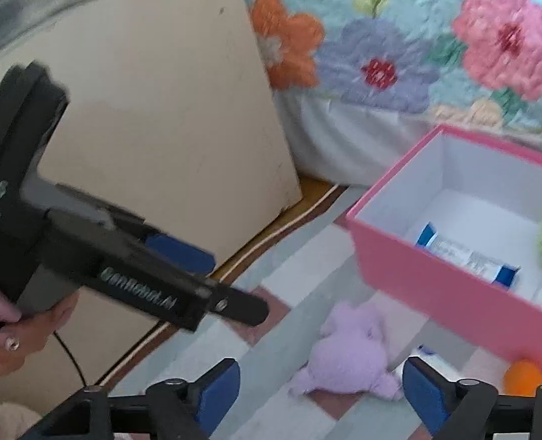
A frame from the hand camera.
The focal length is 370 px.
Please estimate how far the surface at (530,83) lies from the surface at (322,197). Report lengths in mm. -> 346 mm
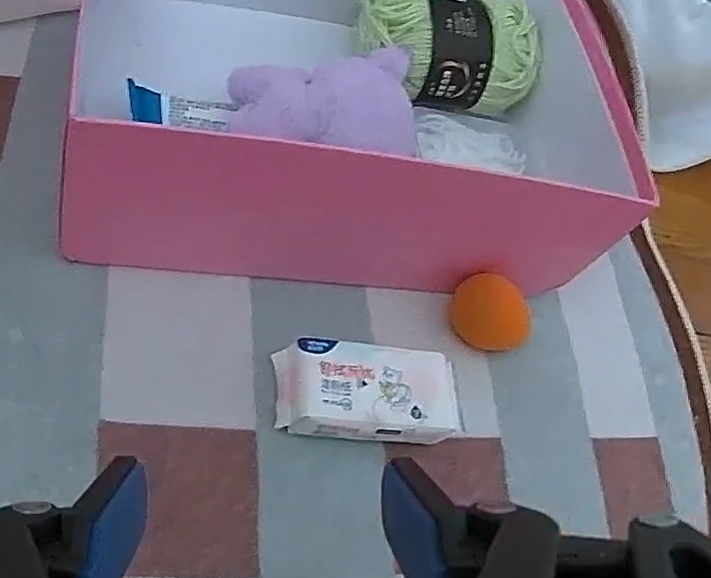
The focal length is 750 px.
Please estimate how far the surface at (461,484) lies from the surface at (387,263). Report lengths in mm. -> 117 mm
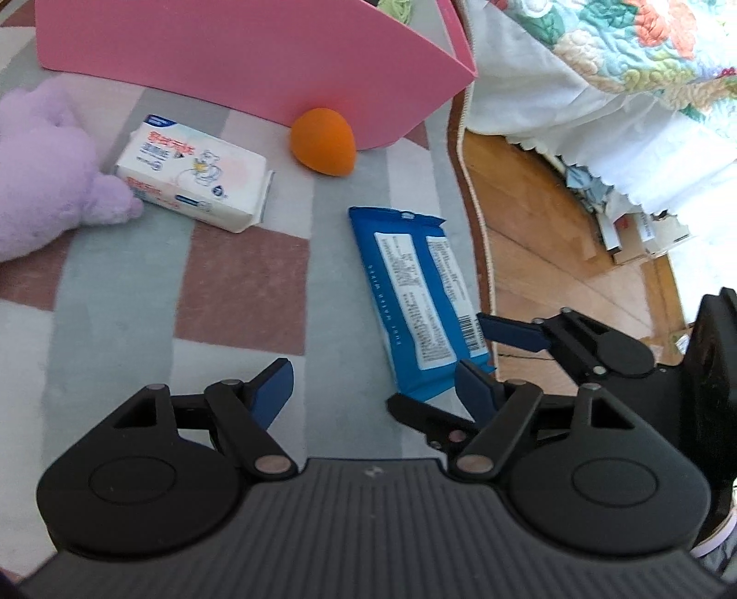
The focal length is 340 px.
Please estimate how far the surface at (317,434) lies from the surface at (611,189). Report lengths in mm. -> 769 mm
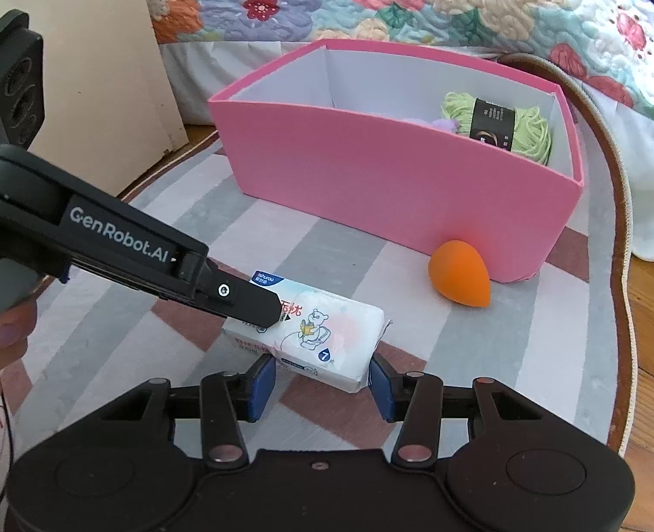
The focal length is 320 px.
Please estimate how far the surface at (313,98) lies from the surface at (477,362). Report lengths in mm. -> 345 mm
